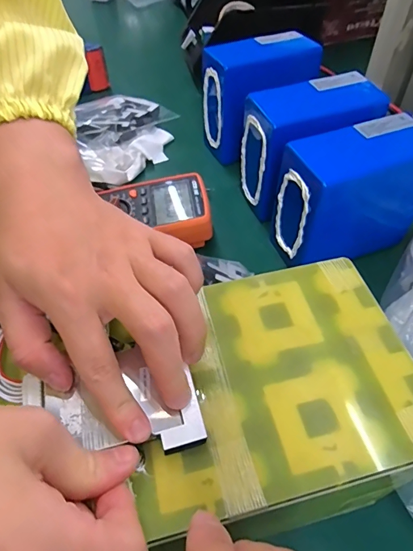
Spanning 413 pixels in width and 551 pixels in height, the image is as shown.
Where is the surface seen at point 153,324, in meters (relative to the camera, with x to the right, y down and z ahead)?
(-0.026, 0.023, 0.192)

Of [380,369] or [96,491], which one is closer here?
[96,491]

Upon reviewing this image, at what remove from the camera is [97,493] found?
0.183m

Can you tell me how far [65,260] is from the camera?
0.684 ft

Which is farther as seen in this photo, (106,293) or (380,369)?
(380,369)

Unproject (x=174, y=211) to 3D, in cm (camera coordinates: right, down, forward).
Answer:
(-3.8, -7.6, 47.0)

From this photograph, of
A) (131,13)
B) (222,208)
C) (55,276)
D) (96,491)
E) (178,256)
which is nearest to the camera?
(96,491)

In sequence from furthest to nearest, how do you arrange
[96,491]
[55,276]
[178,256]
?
[178,256], [55,276], [96,491]

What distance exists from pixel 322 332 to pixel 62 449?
16.6 centimetres

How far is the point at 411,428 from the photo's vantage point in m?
0.221

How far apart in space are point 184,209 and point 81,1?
107.4cm

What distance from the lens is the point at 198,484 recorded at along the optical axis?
0.206 metres

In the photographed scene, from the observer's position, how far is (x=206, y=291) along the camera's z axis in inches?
10.94

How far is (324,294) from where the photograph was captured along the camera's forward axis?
0.908ft

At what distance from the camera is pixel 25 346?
21.0 cm

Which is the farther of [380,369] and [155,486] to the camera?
[380,369]

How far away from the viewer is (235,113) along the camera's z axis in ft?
1.795

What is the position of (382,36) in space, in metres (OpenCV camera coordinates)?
(0.227, -0.310, 0.518)

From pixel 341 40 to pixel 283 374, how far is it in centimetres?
85.3

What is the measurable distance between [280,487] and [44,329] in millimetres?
150

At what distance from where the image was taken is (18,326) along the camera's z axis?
0.704 ft

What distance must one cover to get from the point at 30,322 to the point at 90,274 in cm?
4.4

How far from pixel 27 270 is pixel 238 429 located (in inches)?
5.58
